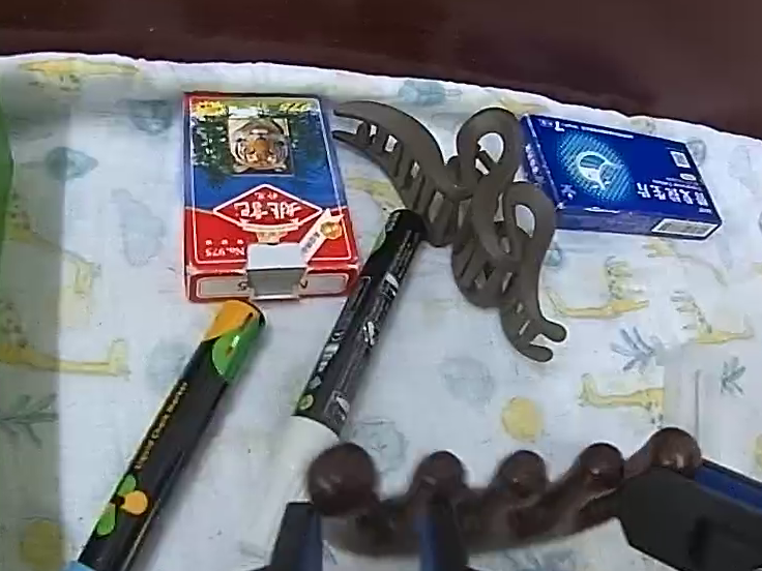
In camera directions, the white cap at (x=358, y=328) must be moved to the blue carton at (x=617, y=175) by 12 cm right, 8 cm up and 7 cm forward.
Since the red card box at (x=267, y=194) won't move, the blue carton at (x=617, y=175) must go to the left in the image to meet it.
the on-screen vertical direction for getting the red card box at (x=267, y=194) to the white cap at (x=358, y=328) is down
